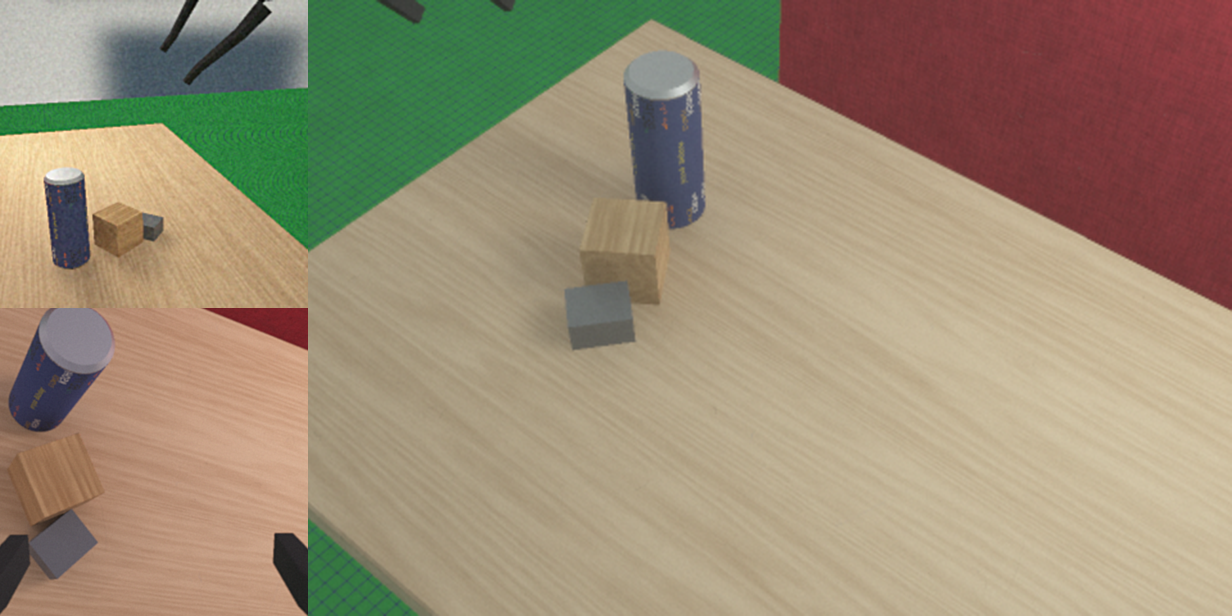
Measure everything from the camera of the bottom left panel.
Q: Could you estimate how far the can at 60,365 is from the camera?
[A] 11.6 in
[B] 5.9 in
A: A
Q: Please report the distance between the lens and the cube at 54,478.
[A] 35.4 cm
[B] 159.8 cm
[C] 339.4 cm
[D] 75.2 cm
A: A
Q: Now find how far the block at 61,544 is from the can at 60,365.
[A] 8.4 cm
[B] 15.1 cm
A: B
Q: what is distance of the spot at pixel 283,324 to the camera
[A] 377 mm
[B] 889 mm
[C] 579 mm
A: B
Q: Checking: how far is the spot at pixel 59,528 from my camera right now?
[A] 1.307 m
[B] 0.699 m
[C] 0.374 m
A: C
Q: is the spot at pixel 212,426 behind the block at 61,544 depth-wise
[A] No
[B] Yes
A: B
